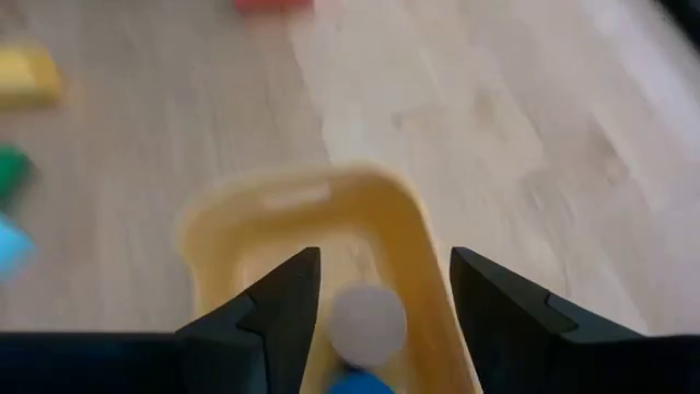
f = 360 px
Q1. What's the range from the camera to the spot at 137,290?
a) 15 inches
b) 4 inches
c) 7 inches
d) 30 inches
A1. c) 7 inches

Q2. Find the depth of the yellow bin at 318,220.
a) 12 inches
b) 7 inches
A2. b) 7 inches

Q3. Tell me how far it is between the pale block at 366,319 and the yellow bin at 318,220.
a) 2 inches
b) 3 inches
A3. b) 3 inches

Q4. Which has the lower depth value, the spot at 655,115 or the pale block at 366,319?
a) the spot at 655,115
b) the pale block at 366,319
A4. b) the pale block at 366,319

